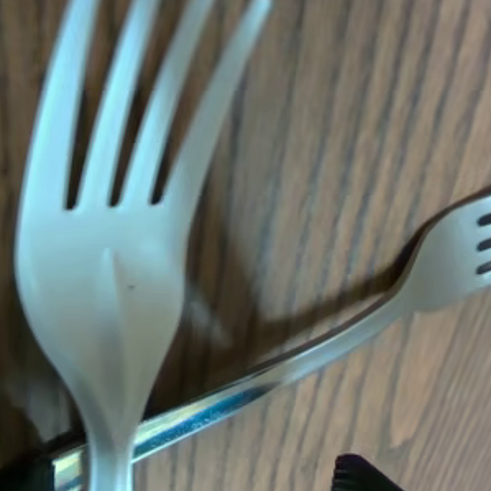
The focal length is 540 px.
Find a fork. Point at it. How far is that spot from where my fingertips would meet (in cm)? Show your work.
Where the fingertips would meet: pixel (187, 471), depth ~ 9.5 cm
Fork: pixel (100, 250), depth ~ 8.1 cm
Forward = object depth - fingertip depth = 8.1 - 9.5 = -1.4 cm
Right of the fingertips ~ -1.3 cm
Down from the fingertips ~ -3.9 cm
Total distance = sqrt(forward**2 + right**2 + down**2) = sqrt((-1.4)**2 + (-1.3)**2 + (-3.9)**2) = 4.3 cm
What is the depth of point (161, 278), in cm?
8.8
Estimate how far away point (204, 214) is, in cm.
8.9
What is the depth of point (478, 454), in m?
0.182
